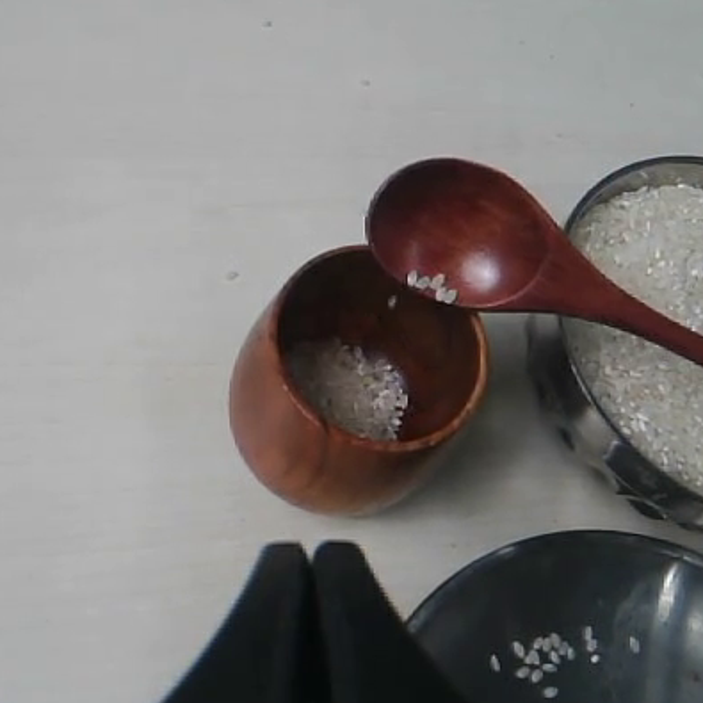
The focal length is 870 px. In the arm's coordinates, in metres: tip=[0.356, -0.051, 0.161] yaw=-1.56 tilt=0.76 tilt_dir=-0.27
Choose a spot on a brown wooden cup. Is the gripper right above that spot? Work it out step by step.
Brown wooden cup: at (287, 436)
Going straight down, the gripper lands at: (166, 670)
Gap right in the image ≈ 0.024 m
Gap up in the image ≈ 0.060 m
Image right, in the arm's axes = (cos(yaw), sin(yaw)) = (cos(-1.56), sin(-1.56)) = (0.011, -1.000)
Image up, in the arm's axes = (-sin(yaw), cos(yaw)) = (1.000, 0.011)
Move = gap right · image right + gap up · image up = 0.024 · (0.011, -1.000) + 0.060 · (1.000, 0.011) = (0.060, -0.023) m
Target = tip + move = (0.356, -0.051) + (0.060, -0.023) = (0.416, -0.074) m
Distance to move = √(0.060² + (-0.023)²) = 0.064 m
Lined up (within 0.02 m)? 0.064 ≥ 0.02, so no
